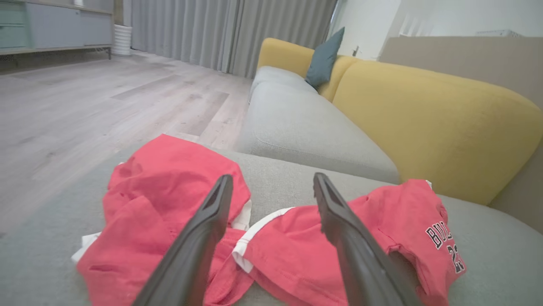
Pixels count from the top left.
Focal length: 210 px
Tell me the distance from the camera to the blue-grey pillow. A rough figure will do.
1765 mm
How far from the camera would you say the spot at [224, 64] is? A rough figure will do.
3356 mm
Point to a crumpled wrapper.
not visible
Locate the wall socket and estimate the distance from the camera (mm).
not visible
How far is the spot at [359, 82] from me, looking through this camera? A rough figure will do.
1271 mm
